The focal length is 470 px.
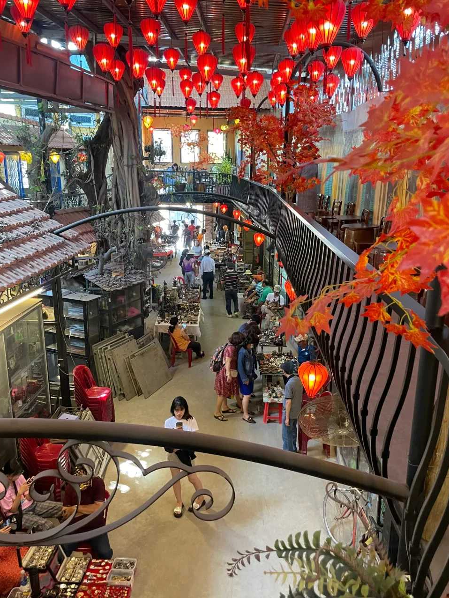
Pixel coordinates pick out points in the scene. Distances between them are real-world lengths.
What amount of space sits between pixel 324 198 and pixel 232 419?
7081mm

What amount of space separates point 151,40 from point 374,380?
25.6ft

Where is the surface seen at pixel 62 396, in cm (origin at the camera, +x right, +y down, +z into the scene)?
(-294, 178, 854)

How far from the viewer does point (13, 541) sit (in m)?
1.47

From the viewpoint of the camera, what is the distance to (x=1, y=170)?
55.0 feet

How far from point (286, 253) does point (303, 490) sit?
3792 millimetres

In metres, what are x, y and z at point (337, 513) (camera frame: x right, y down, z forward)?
(1.40, 2.66, 5.74)

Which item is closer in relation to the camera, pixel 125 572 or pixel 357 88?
pixel 125 572

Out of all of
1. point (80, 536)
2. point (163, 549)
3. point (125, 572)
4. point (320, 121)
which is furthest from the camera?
point (320, 121)

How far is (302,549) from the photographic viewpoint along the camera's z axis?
1.56 metres

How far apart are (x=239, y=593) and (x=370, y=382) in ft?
11.6

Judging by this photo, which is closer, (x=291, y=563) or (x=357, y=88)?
(x=291, y=563)

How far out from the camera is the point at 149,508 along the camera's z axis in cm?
622

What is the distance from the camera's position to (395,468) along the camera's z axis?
234 cm

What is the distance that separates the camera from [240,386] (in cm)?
860

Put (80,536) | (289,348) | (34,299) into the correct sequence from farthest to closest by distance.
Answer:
(289,348) > (34,299) > (80,536)

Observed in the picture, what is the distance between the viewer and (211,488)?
6663 millimetres

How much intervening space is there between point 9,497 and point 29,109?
18.1 metres

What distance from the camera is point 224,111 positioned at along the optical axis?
23.5 metres

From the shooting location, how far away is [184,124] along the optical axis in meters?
29.9

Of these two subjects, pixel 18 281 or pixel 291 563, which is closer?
pixel 291 563

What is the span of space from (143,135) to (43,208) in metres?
19.6

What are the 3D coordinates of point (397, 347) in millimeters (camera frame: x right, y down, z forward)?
(876, 247, 2366)
